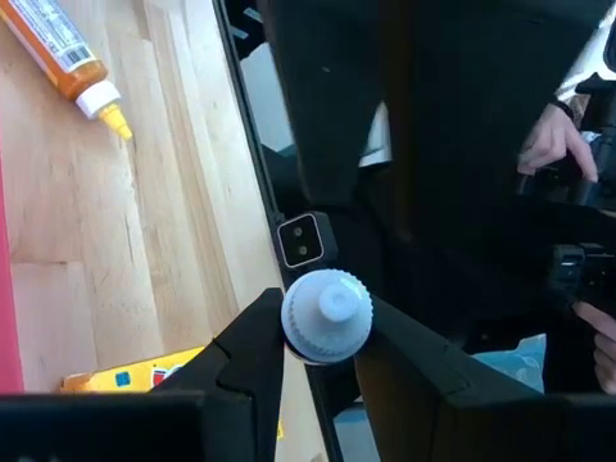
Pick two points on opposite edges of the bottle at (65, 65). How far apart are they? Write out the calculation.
Physical span ≈ 3.2 cm
Endpoints: (50, 77), (88, 47)
Span in pixels = √((88 - 50)² + (77 - 47)²) = 48 px
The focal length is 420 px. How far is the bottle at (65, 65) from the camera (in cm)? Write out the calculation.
Depth = focal length × physical span / span in pixels = 420 × 3.2 / 48 = 28.0 cm
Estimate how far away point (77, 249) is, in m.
0.263
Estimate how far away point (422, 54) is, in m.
0.053
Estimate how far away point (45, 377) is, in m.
0.226
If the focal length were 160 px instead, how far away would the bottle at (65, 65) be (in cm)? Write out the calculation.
Depth = focal length × physical span / span in pixels = 160 × 3.2 / 48 = 10.7 cm
